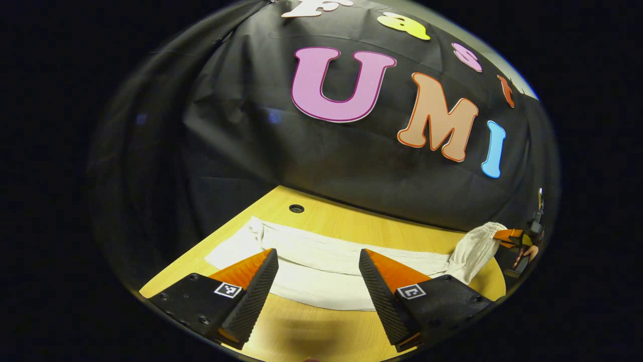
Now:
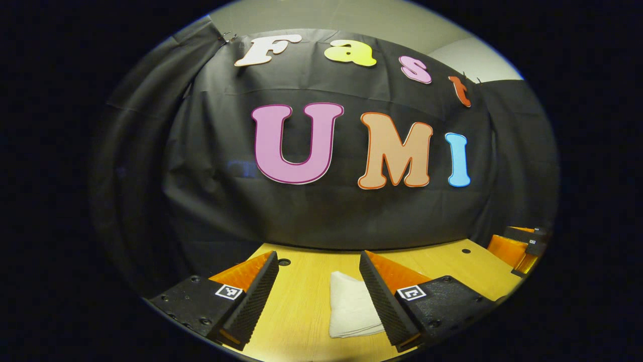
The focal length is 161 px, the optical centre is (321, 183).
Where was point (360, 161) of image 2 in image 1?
[403, 115]
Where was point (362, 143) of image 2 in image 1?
[409, 98]
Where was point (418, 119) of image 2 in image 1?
[466, 97]
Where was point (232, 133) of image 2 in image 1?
[272, 66]
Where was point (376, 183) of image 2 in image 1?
[415, 141]
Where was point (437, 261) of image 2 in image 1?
[449, 247]
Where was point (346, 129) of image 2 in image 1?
[394, 81]
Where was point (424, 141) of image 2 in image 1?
[469, 118]
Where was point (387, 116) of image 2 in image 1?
[438, 82]
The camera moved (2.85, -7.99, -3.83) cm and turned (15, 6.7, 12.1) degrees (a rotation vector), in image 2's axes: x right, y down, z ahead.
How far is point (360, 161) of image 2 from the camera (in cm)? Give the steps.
In image 1: (403, 115)
Lens distortion: too large to triangulate
Depth ≈ 52.1 cm
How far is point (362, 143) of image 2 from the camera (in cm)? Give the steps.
In image 1: (409, 98)
Lens distortion: too large to triangulate
Depth ≈ 50.6 cm
